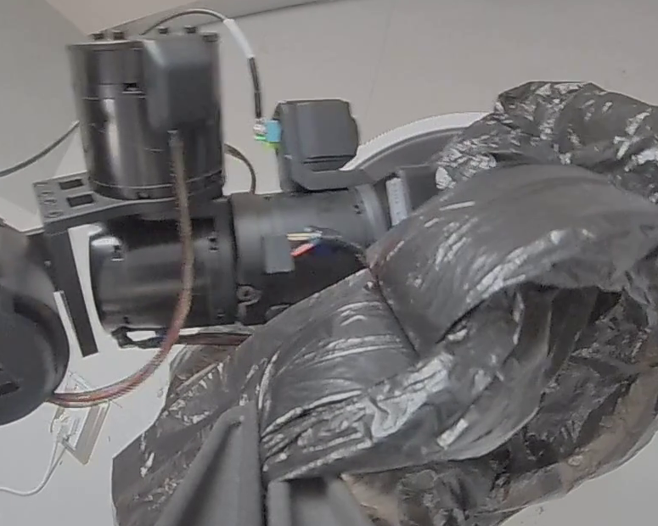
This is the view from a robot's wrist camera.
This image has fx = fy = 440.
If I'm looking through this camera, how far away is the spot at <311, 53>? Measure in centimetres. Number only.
70.4
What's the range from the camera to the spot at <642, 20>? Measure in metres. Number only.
0.481
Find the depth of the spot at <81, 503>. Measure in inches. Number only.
23.5
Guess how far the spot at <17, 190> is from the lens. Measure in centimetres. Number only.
85.2
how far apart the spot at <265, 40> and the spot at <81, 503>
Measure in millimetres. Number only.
878
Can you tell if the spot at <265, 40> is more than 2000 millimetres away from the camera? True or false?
False
